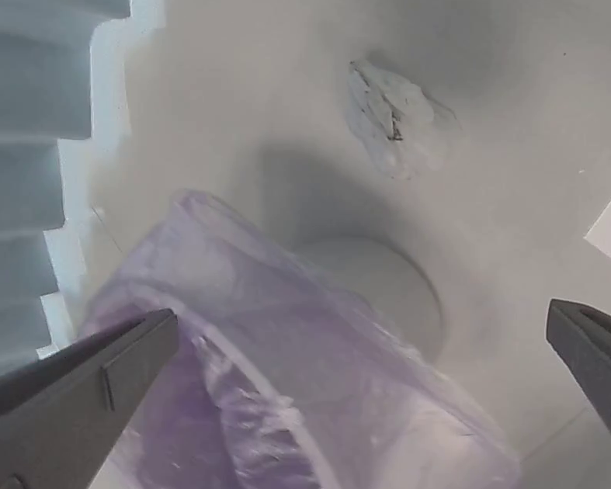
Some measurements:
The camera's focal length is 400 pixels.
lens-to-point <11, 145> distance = 0.62 m
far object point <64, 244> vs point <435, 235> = point <64, 244>
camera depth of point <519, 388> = 0.37 m
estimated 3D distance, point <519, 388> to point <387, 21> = 0.38 m
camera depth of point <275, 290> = 0.23 m
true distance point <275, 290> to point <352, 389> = 0.07 m
